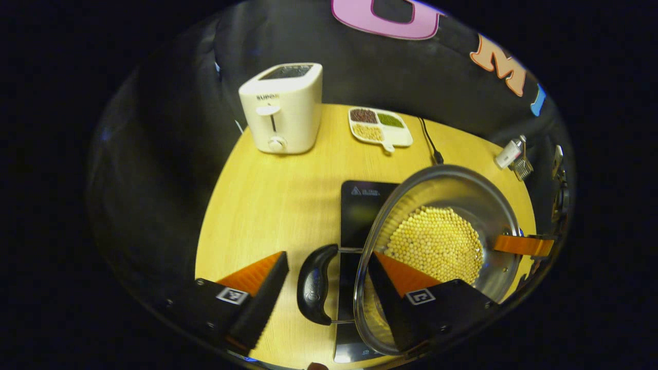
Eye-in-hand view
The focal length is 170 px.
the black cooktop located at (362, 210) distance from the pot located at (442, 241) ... 12 centimeters
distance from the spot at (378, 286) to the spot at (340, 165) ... 25 centimeters
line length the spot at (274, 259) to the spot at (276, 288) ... 3 centimeters
